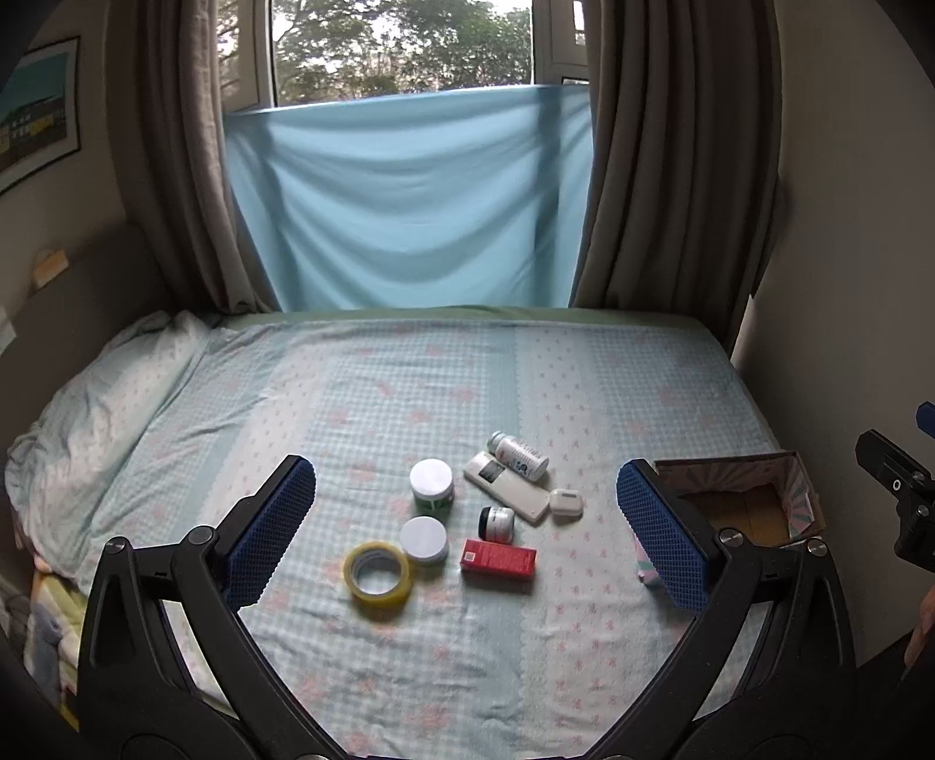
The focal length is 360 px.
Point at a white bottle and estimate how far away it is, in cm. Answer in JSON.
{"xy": [518, 455], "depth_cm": 58.2}
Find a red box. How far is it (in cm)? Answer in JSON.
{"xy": [498, 559], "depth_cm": 44.6}
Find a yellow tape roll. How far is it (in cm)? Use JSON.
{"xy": [378, 572], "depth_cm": 46.2}
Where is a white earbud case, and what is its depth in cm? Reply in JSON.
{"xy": [565, 501], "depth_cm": 52.5}
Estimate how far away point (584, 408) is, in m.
0.70
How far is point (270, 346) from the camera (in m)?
0.90
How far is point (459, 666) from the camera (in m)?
0.34
